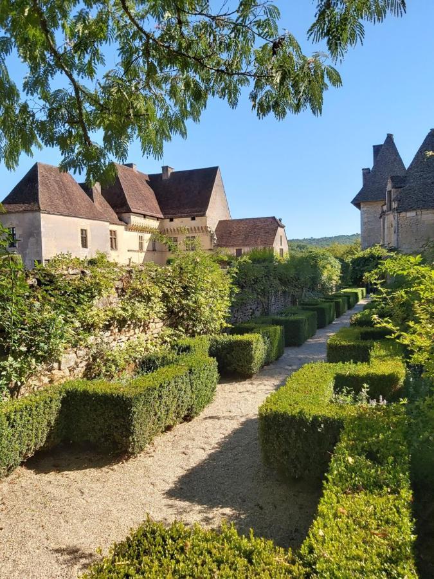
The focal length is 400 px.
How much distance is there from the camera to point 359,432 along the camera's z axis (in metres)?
3.86

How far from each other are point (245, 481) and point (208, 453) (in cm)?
90

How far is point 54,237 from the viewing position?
22062 millimetres

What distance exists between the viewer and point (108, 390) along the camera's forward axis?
17.4 ft

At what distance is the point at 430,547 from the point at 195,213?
106 feet

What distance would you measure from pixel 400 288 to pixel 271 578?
7691 millimetres

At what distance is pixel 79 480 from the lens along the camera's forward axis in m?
4.68

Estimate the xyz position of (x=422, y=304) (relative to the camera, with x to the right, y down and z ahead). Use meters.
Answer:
(2.89, 0.21, 5.61)

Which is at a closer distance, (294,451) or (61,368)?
(294,451)

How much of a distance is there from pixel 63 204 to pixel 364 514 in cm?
2329

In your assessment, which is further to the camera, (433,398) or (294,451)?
(294,451)

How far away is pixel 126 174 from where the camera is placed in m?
32.8

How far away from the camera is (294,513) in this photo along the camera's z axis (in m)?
3.88

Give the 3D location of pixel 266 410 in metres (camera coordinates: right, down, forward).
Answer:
(0.58, 1.43, 4.70)

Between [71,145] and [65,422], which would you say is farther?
[65,422]

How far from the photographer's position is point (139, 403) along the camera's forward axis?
5176 mm

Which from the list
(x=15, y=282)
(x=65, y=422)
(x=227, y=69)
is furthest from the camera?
(x=65, y=422)

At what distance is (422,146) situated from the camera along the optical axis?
23.1 meters

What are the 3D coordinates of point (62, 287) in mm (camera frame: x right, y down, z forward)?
(-2356, -25, 6078)

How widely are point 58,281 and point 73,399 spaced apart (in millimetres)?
1807

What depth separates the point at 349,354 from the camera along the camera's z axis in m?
8.06

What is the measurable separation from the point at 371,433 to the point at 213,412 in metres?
3.53

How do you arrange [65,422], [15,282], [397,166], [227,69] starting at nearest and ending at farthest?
[227,69], [15,282], [65,422], [397,166]
